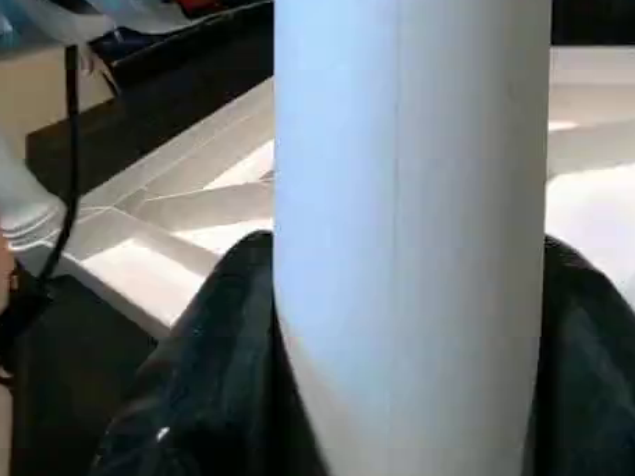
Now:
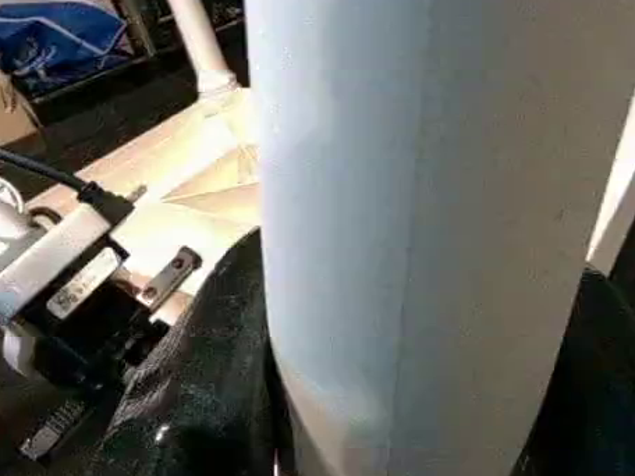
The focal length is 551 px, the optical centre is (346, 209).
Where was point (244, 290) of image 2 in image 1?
on the gripper
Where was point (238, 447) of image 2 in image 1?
on the gripper
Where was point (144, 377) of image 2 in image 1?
on the gripper
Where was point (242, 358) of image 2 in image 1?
on the gripper
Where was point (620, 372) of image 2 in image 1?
on the gripper
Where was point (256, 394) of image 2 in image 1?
on the gripper
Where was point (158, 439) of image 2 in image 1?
on the gripper
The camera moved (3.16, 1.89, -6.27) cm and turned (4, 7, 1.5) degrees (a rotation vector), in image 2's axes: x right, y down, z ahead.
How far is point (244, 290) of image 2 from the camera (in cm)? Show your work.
In image 1: it moves with the camera, so can't triangulate
Depth ≈ 7.8 cm
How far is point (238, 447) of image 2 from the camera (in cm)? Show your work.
In image 1: it moves with the camera, so can't triangulate
Depth ≈ 6.3 cm
